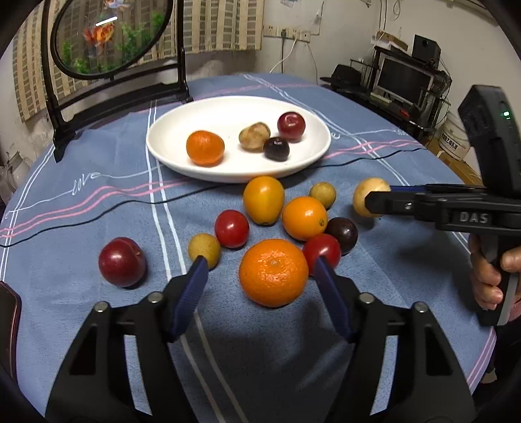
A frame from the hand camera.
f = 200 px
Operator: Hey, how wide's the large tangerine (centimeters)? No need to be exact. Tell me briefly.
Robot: Somewhere near 4cm.
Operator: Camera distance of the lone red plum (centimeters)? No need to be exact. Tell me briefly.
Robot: Roughly 11cm.
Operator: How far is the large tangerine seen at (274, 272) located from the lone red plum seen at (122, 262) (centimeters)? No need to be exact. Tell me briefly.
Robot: Estimated: 10cm.
